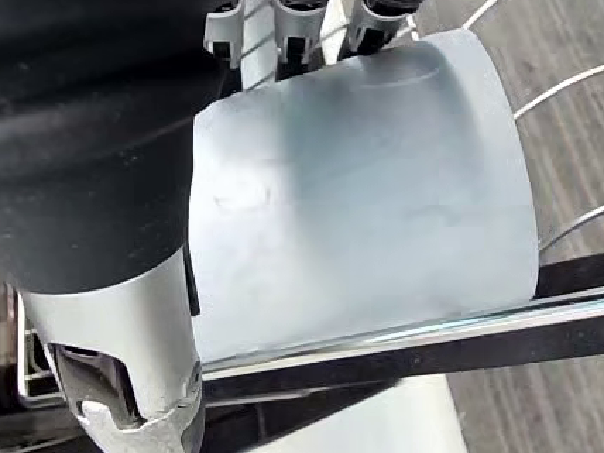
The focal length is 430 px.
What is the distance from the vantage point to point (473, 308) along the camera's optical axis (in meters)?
0.114

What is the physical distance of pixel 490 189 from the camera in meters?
0.105

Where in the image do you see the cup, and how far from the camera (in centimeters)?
(373, 198), 10.8 centimeters

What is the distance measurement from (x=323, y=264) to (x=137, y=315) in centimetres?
5.5

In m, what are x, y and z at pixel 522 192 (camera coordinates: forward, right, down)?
(0.107, 0.051, -0.008)

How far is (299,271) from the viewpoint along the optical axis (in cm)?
11.3

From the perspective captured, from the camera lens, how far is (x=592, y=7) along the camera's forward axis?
19.41 inches

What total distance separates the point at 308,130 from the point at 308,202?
0.019 meters

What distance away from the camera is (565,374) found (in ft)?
1.639

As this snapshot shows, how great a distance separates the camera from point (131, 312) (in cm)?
6.6

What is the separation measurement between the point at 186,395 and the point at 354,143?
0.231 feet

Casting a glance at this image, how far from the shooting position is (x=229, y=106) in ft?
0.376

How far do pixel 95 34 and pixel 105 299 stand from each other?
3.8 centimetres

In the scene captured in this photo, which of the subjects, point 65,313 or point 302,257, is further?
point 302,257

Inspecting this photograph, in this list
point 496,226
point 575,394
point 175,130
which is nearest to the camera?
point 175,130

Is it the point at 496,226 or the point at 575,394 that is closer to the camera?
the point at 496,226

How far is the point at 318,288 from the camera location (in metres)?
0.113

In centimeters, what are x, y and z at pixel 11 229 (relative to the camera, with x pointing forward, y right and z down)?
(5.1, -3.7, 0.0)
